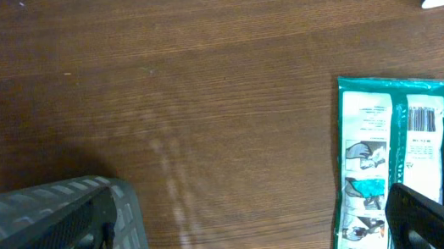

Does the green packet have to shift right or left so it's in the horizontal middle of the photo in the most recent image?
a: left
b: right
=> a
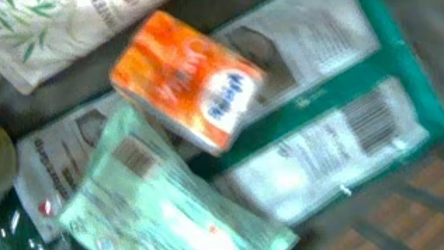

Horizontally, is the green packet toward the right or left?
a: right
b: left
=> b
